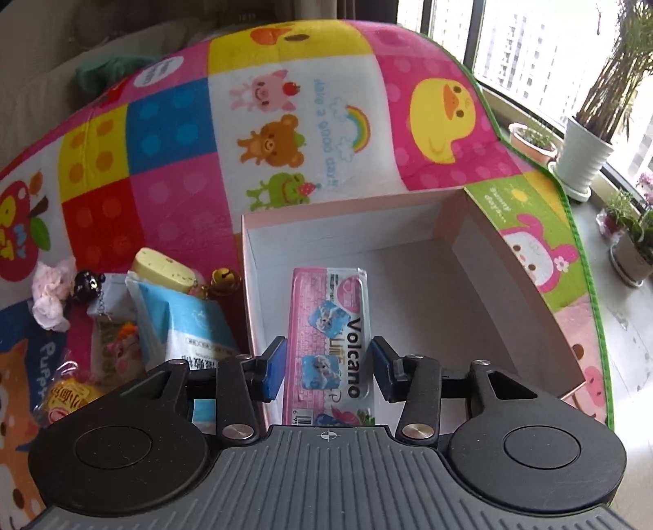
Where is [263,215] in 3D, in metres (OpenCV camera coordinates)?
(-0.048, -0.040, 0.223)

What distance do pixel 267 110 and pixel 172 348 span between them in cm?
25.4

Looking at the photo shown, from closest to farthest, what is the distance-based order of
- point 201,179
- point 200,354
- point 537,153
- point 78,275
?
point 200,354 < point 78,275 < point 201,179 < point 537,153

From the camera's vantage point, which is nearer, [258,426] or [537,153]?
[258,426]

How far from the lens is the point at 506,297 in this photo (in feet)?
0.706

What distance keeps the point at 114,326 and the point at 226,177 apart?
0.614 feet

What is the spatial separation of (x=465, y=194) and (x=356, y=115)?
0.513 ft

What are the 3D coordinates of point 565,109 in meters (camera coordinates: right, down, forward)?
(1.594, -1.077, 1.363)

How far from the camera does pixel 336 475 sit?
0.050 m

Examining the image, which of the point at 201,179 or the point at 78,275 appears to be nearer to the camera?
the point at 78,275

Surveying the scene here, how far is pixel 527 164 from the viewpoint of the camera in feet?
1.216

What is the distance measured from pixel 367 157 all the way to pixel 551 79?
2148mm

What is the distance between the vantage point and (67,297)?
0.801 ft

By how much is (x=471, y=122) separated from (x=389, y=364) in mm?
395

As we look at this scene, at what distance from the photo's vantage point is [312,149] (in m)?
0.312

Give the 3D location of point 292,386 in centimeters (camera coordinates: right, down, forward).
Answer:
(-1.6, 5.3, 13.1)

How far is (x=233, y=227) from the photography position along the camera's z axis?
12.04 inches

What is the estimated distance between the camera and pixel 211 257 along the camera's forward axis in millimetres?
282

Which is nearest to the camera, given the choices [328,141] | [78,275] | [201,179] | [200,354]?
[200,354]

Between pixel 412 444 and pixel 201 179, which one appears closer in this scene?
pixel 412 444

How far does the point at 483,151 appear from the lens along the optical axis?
0.374 m

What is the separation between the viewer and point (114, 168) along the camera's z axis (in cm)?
25.6

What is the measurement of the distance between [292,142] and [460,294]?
0.228m
